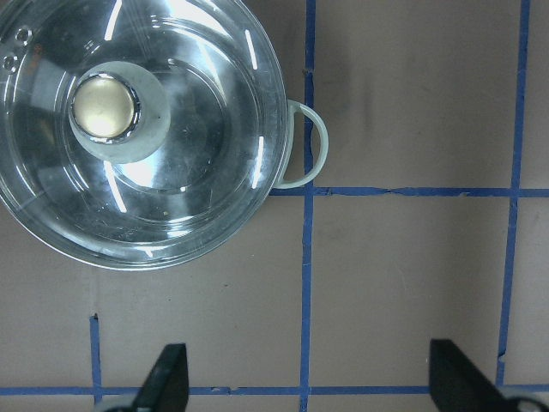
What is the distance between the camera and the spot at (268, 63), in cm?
Approximately 30.2 centimetres.
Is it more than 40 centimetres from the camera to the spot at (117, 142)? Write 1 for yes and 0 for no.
0
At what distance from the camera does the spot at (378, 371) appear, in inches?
Approximately 18.2 inches.
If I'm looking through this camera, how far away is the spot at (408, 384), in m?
Approximately 0.466 metres.
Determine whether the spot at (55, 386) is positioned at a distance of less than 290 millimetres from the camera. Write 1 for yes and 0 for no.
0
